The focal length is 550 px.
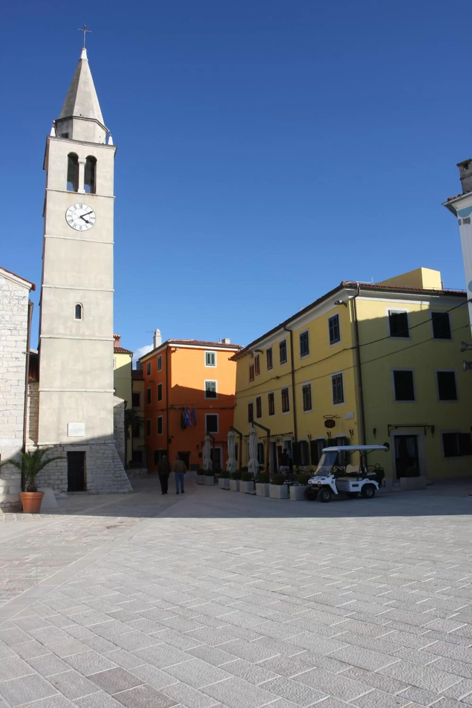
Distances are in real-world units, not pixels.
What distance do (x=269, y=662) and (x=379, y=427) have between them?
19482 millimetres

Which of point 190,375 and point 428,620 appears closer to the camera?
point 428,620

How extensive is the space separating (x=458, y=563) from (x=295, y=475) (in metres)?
14.9

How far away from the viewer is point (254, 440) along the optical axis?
2411 cm

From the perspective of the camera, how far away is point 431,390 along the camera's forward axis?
24125mm

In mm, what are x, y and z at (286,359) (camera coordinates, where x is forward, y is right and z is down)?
(30422, 2805, 282)

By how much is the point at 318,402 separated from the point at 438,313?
22.4ft

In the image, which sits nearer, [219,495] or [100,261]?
[219,495]

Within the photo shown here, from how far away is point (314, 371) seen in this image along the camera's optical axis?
26672mm

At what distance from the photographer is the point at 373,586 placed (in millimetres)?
6160

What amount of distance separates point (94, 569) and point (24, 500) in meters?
10.5

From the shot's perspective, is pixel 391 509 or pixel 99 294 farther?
pixel 99 294

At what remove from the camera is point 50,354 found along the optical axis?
25391mm

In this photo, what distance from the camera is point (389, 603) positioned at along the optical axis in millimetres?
5430

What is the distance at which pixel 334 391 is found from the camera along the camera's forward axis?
24547 mm

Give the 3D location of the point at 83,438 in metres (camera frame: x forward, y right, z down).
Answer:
(25.17, -7.03, 3.91)

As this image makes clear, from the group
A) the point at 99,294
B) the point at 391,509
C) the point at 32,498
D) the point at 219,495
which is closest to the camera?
the point at 391,509

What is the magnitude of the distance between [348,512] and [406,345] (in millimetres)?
11859

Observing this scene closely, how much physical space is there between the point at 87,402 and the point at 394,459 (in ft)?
45.9

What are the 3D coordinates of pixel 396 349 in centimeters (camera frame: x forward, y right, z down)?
(2388, 702, -21)

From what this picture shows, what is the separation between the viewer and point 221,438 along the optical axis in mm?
41625

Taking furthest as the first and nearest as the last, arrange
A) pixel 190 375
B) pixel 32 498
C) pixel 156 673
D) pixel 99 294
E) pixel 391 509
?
pixel 190 375
pixel 99 294
pixel 32 498
pixel 391 509
pixel 156 673

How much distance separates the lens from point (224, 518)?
14.0m
